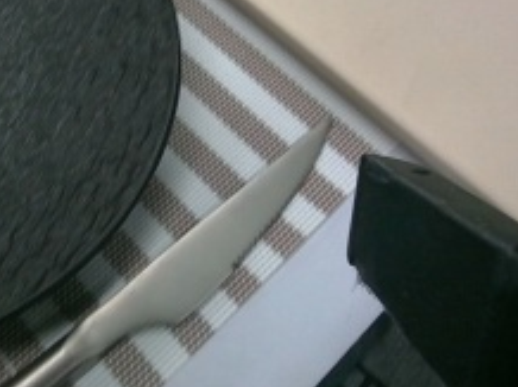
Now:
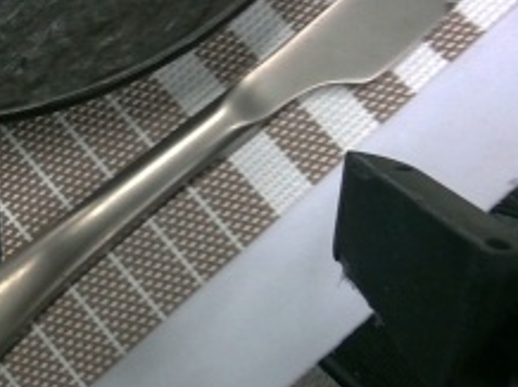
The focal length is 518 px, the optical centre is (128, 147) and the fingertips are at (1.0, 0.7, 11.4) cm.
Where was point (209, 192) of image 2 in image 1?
out of view
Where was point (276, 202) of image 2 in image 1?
out of view
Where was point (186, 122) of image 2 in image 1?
[41, 355]
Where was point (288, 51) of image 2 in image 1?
[119, 297]
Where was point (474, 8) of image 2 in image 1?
[254, 265]
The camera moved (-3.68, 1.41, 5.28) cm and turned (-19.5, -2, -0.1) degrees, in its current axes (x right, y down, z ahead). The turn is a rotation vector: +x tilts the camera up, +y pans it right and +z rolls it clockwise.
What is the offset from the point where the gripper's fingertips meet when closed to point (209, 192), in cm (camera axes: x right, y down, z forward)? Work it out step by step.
Match in image 1: out of view, so can't triangulate
Estimated depth ≈ 13.0 cm
Right of the camera = (x - centre x) · depth / focal length = (209 - 128) · 13.0 / 518 = 2.0 cm
Down from the camera = (y - centre y) · depth / focal length = (192 - 147) · 13.0 / 518 = 1.1 cm
From the fingertips = (right, down, depth) - fingertips = (2.0, 1.1, 13.0) - (1.0, 0.7, 11.4) = (1.0, 0.4, 1.6) cm
Would closing now pinch that exact spot? maybe
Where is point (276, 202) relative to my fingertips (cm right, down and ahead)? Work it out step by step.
Match in image 1: out of view, so can't triangulate
Estimated depth ≈ 12.9 cm
Right of the camera = (x - centre x) · depth / focal length = (276 - 128) · 12.9 / 518 = 3.7 cm
Down from the camera = (y - centre y) · depth / focal length = (202 - 147) · 12.9 / 518 = 1.4 cm
From the fingertips = (right, down, depth) - fingertips = (3.7, 1.4, 12.9) - (1.0, 0.7, 11.4) = (2.7, 0.7, 1.5) cm
Would closing now pinch that exact spot? maybe
